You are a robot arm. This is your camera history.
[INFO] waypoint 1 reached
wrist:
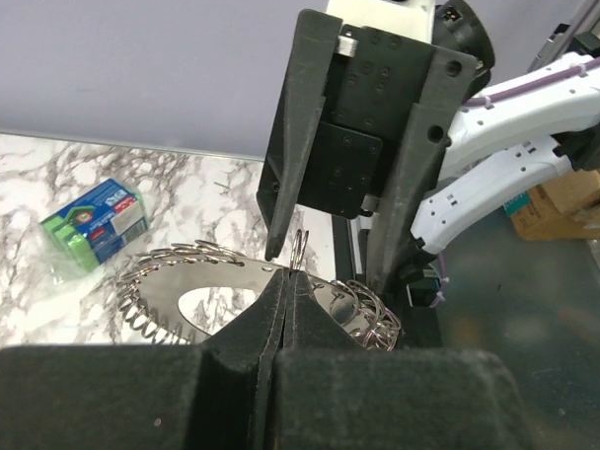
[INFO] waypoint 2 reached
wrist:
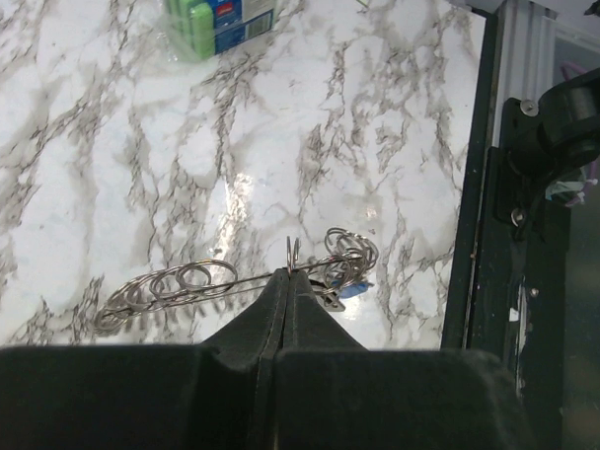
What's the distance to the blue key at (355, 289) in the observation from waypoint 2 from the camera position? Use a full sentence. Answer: The estimated depth of the blue key at (355, 289) in the observation from waypoint 2 from the camera is 44.1 centimeters.
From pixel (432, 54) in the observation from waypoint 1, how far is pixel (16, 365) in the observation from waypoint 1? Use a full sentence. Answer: The direct distance between pixel (432, 54) in the observation from waypoint 1 and pixel (16, 365) in the observation from waypoint 1 works out to 20.3 centimeters.
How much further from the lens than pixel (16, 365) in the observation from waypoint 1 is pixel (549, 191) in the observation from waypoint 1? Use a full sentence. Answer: Compared with pixel (16, 365) in the observation from waypoint 1, pixel (549, 191) in the observation from waypoint 1 is farther from the lens by 64.4 centimeters.
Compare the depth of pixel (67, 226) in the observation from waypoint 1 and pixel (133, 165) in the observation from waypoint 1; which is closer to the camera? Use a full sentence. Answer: Of pixel (67, 226) in the observation from waypoint 1 and pixel (133, 165) in the observation from waypoint 1, the one in front from the camera's view is pixel (67, 226) in the observation from waypoint 1.
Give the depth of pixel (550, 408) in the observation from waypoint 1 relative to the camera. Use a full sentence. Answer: Pixel (550, 408) in the observation from waypoint 1 sits 56.2 centimeters from the camera.
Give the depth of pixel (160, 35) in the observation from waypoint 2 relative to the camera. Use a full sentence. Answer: As far as I can tell, pixel (160, 35) in the observation from waypoint 2 is 49.5 centimeters from the camera.
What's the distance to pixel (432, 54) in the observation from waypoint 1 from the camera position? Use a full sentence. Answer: Pixel (432, 54) in the observation from waypoint 1 is at a depth of 18.8 centimeters.
